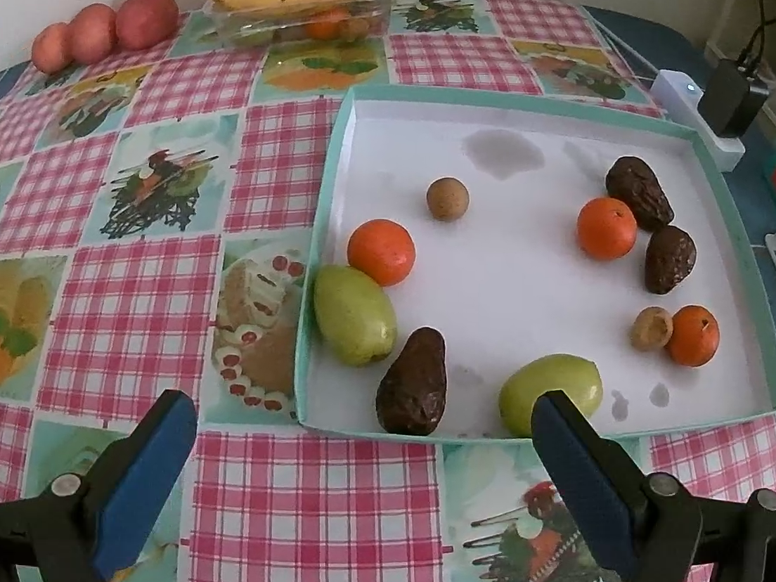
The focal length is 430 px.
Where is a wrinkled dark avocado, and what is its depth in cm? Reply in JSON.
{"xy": [411, 389], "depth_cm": 18.2}
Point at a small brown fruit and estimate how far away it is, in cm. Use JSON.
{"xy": [446, 199], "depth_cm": 24.0}
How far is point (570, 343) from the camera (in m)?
0.214
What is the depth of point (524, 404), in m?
0.174
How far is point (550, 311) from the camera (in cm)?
22.4
